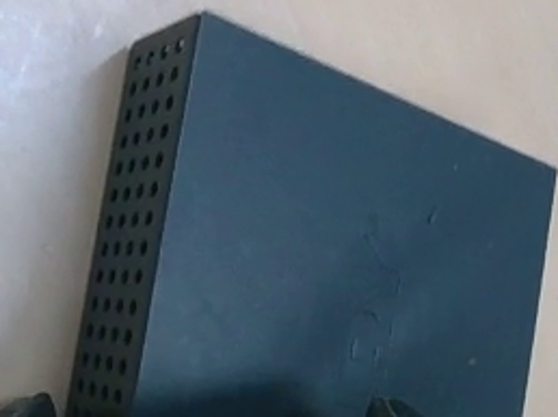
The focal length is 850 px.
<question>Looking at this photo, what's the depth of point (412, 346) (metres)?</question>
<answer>0.166</answer>
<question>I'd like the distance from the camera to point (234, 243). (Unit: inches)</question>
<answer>5.6</answer>
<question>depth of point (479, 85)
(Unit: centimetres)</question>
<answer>21.9</answer>
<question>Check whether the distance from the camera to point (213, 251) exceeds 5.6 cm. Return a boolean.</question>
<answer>True</answer>
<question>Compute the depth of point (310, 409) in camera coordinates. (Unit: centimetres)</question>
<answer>15.0</answer>
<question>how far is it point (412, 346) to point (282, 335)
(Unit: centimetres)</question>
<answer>3.2</answer>
